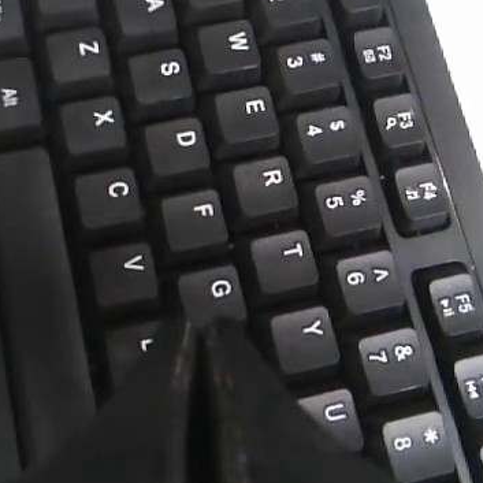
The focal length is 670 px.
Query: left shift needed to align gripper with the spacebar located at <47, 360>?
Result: yes
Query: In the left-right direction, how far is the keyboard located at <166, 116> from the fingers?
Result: Maybe 0.007 meters left.
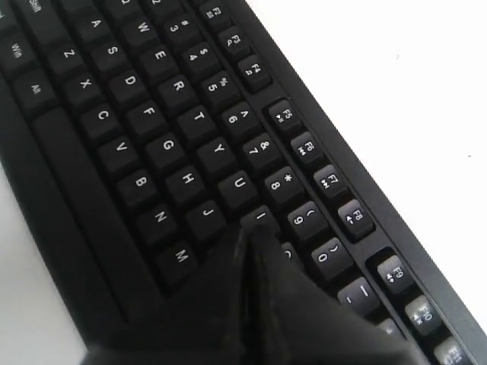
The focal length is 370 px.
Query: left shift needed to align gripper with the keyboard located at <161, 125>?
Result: yes
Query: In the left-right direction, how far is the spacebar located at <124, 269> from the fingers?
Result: Maybe 0.051 meters left.
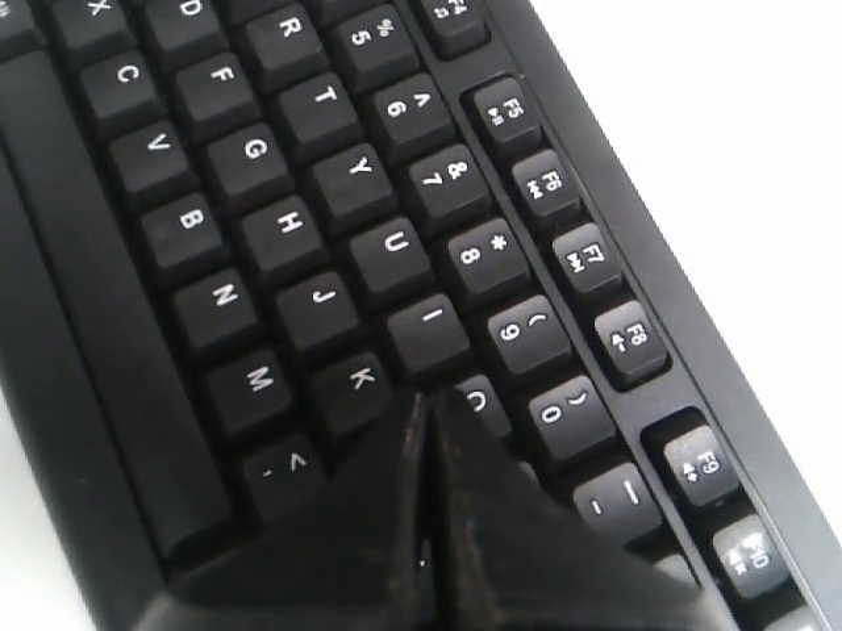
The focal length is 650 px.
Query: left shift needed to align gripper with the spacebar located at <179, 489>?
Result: yes
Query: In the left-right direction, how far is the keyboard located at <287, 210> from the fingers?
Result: Maybe 0.030 meters left.
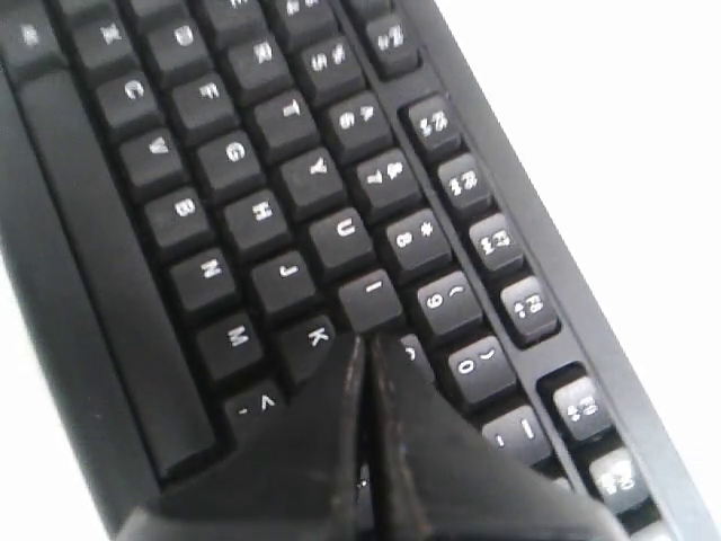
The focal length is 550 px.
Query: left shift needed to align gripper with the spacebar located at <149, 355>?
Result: yes
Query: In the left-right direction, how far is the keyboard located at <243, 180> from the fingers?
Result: Maybe 0.033 meters left.
